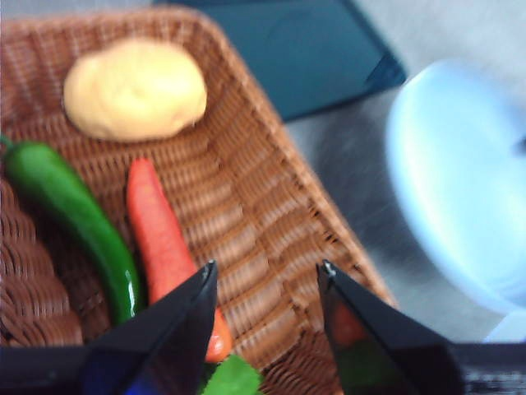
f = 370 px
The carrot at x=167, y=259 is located 11.8 cm from the end effector's fingertips.
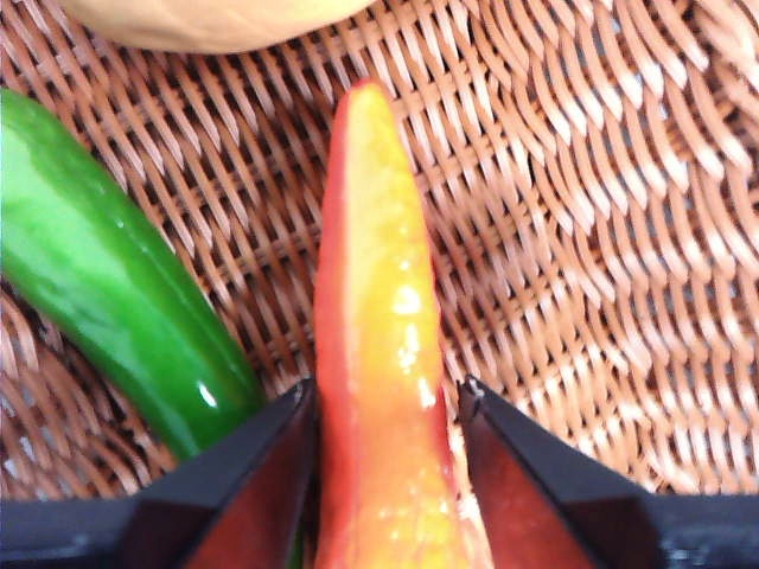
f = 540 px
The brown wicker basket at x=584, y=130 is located 8.5 cm from the end effector's fingertips.
